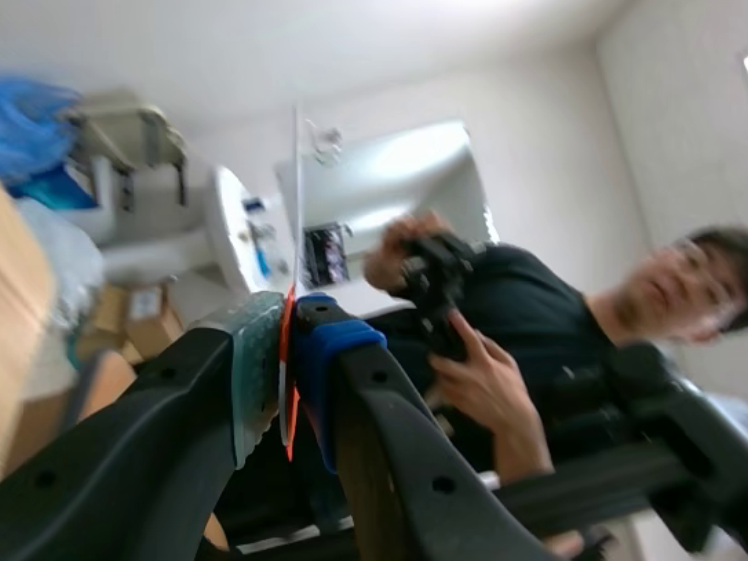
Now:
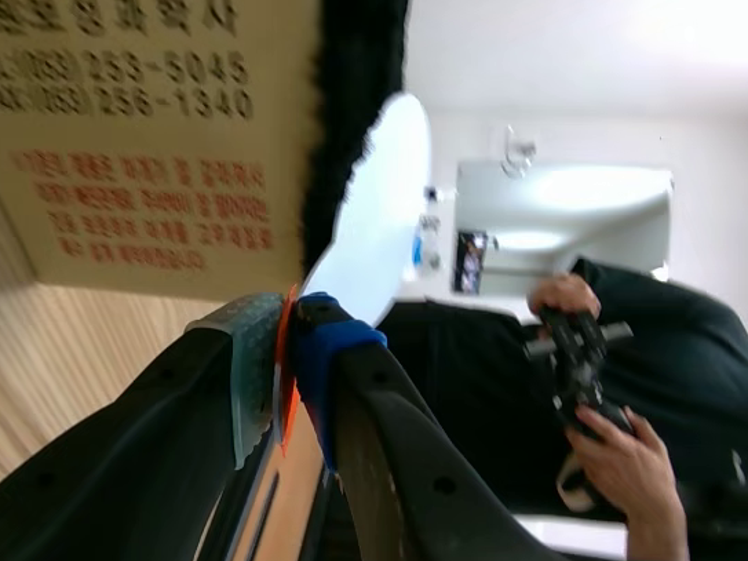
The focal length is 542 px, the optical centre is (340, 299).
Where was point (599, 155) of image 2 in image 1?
[399, 123]
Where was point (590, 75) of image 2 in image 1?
[361, 53]
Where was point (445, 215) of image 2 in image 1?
[278, 221]
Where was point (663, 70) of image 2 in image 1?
[421, 34]
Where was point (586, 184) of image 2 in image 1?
[397, 152]
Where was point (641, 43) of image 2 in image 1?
[392, 14]
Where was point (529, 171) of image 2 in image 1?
[343, 155]
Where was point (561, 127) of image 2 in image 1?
[357, 107]
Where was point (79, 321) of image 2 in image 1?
out of view
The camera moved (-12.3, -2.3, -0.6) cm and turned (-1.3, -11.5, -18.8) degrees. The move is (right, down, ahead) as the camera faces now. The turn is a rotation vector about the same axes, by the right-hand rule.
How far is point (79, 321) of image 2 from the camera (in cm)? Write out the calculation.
Same point in image 1: out of view, so can't triangulate
Estimated depth: about 19.9 cm
